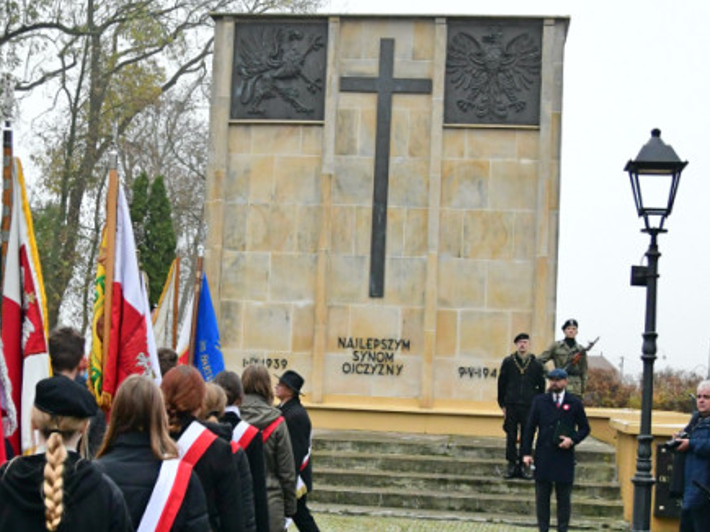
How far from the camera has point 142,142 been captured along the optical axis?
42632 mm

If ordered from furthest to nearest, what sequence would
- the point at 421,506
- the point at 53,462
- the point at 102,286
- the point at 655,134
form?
the point at 421,506
the point at 655,134
the point at 102,286
the point at 53,462

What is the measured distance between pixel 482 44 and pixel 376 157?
9.16 feet

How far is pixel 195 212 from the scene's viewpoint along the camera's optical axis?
1855 inches

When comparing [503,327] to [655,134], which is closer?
[655,134]

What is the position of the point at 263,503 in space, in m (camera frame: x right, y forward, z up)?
(-0.58, 7.45, -1.50)

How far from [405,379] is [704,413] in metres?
9.85

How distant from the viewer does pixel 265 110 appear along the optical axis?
21799 mm

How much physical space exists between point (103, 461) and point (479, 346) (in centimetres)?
1624

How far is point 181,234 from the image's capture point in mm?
48374

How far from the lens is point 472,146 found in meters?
21.3

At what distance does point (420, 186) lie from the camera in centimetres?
2132

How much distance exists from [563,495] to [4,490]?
36.6ft

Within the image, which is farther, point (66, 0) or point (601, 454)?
point (66, 0)

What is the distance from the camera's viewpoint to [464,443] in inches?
767

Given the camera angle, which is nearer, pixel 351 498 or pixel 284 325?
pixel 351 498

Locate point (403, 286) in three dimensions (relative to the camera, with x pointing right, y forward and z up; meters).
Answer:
(0.87, 21.15, -0.37)

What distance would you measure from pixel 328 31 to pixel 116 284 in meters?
14.8

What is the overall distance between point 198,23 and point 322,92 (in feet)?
31.9

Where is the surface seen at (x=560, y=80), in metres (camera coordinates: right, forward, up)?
(3.66, 21.25, 3.29)

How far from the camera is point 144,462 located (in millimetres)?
4994

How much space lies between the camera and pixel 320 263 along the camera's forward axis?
69.3 ft

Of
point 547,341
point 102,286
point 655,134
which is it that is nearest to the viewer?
point 102,286
